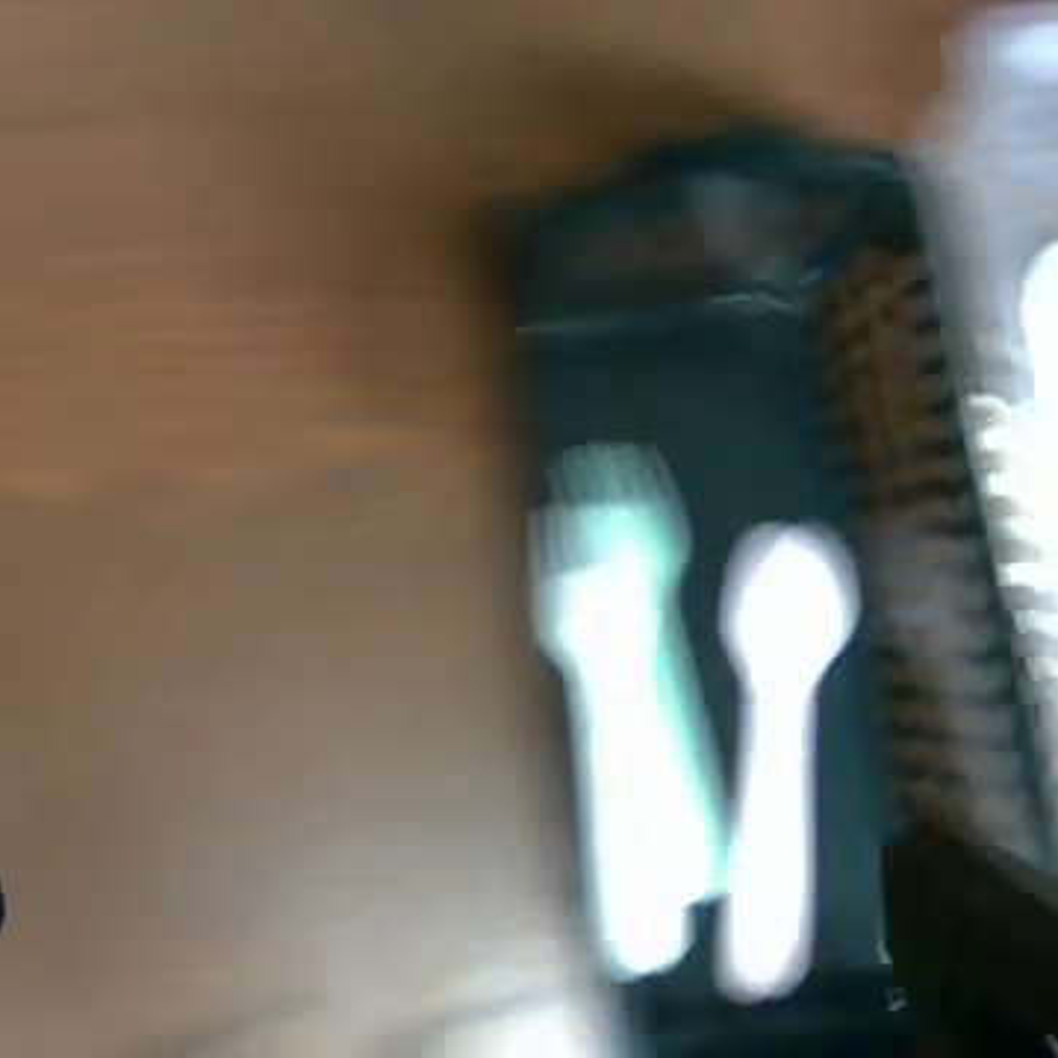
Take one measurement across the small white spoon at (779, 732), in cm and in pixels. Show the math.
Real span ≈ 16.4 cm
Edge pixels: (759, 999), (795, 529)
Span in pixels = √((795 − 759)² + (999 − 529)²) = 471 px
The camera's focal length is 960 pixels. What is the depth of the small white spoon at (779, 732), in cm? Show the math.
Distance from the camera = focal length × real span ÷ span in pixels = 960 × 16.4 ÷ 471 = 33.4 cm
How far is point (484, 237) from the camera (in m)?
0.363
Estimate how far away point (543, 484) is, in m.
0.351
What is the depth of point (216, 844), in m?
0.342
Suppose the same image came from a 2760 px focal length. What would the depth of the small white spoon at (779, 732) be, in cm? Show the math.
Distance from the camera = focal length × real span ÷ span in pixels = 2760 × 16.4 ÷ 471 = 96.1 cm
